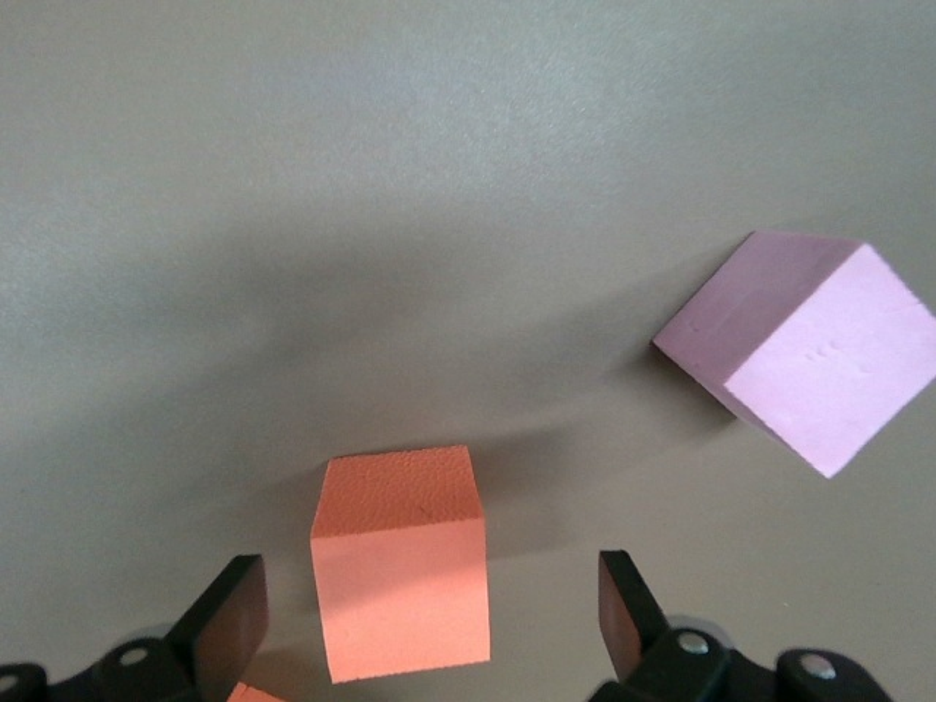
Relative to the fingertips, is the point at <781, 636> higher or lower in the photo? lower
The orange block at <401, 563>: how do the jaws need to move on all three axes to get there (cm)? 1.4 cm to the left, 1.9 cm down and 3.5 cm forward
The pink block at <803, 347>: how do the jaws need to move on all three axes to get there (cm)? 12.0 cm to the right, 5.9 cm up and 2.6 cm forward
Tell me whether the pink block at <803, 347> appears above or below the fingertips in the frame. above
